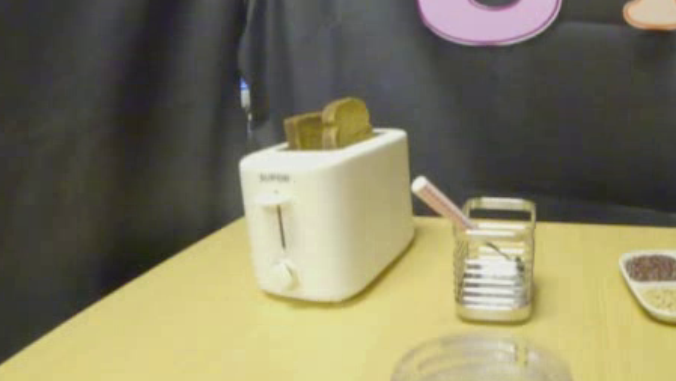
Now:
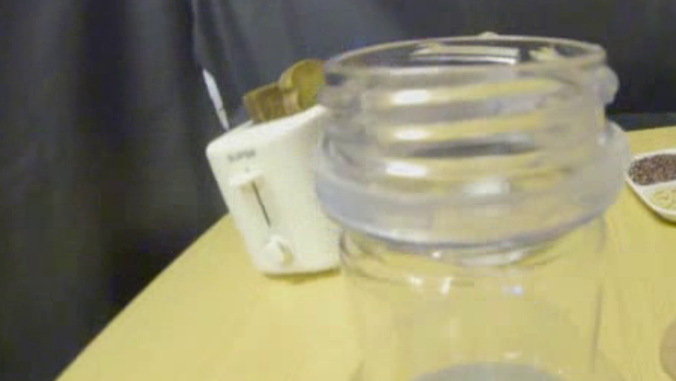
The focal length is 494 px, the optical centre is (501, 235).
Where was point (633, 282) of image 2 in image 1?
[611, 366]
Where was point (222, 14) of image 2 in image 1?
[275, 28]
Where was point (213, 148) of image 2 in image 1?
[246, 162]
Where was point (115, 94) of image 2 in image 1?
[153, 80]
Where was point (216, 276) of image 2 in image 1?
[216, 283]
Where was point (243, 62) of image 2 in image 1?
[281, 78]
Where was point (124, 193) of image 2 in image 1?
[136, 179]
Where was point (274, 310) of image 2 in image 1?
[267, 331]
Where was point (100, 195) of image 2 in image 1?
[112, 174]
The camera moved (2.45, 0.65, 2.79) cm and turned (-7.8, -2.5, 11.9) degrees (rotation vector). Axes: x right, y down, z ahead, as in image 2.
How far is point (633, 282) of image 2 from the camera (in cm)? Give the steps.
In image 1: (611, 366)
Lens distortion: too large to triangulate
Depth ≈ 33.9 cm
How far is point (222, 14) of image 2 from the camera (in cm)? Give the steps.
In image 1: (275, 28)
Lens distortion: too large to triangulate
Depth ≈ 66.6 cm
